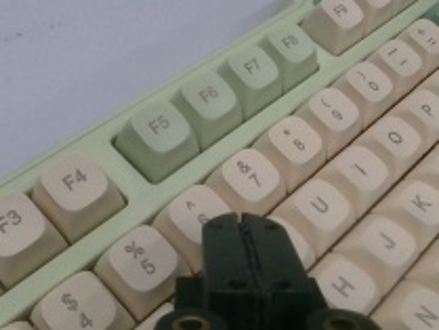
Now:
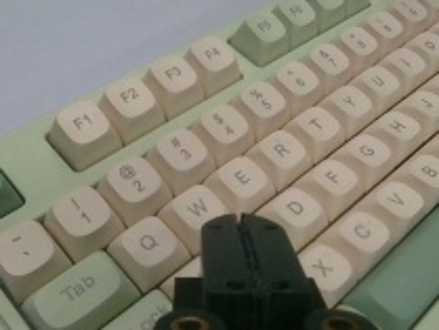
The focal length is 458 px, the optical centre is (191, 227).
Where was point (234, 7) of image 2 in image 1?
[151, 53]
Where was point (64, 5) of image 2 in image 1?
out of view
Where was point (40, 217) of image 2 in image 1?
out of view
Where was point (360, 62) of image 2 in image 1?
[296, 172]
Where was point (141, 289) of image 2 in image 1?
out of view
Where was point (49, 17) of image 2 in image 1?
out of view
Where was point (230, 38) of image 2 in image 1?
[114, 137]
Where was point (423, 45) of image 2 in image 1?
[385, 137]
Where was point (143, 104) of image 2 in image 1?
out of view
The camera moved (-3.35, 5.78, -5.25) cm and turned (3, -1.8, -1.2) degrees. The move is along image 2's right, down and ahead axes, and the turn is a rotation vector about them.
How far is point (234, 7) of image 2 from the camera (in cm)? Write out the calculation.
Match in image 1: (151, 53)
Lens distortion: small
Without the rotation = (151, 53) rotated by (-3, 1.8, 1.2) degrees = (169, 80)
Disparity in y = 80 - 7 = 73 px
Pixels from centre = 80 - 227 = -147 px
Depth = (focal length · move down - pixels from centre · move ahead) / disparity = (458 · 5.78 - (-147) · (-5.25)) / 73 = (2647.24 - 771.75) / 73 = 1875.49 / 73 = 25.7 cm
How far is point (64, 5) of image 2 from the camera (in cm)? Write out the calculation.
Match in image 1: out of view, so can't triangulate
Estimated depth ≈ 24.8 cm
